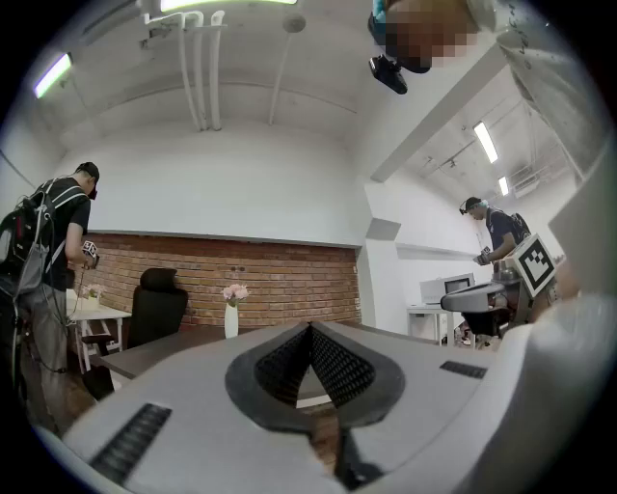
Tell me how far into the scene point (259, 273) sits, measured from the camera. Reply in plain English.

Maybe 115.2 centimeters.

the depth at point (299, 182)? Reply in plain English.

It's 138.4 centimeters away.

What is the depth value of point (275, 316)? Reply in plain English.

I'd estimate 107.9 centimeters.

